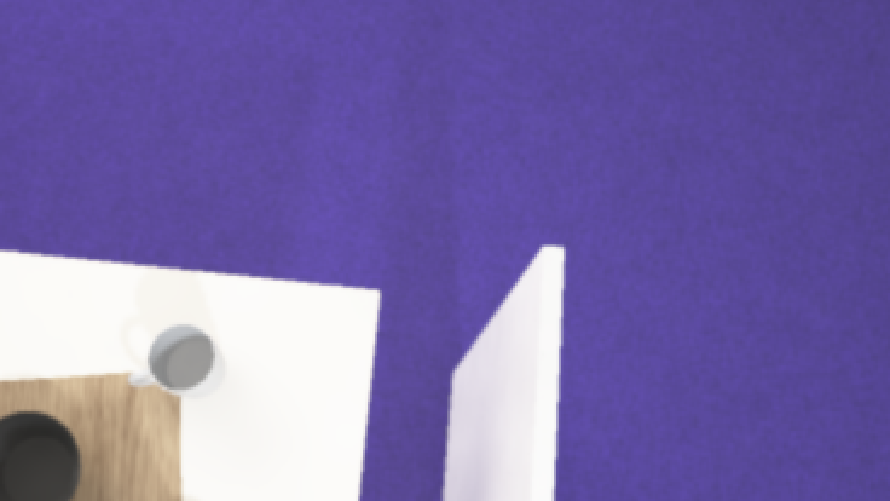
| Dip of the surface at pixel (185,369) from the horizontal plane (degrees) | 0 |
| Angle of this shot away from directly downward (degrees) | 17 |
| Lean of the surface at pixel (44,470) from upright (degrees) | 90 |
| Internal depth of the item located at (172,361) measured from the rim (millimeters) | 89 |
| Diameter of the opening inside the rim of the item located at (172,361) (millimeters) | 78 |
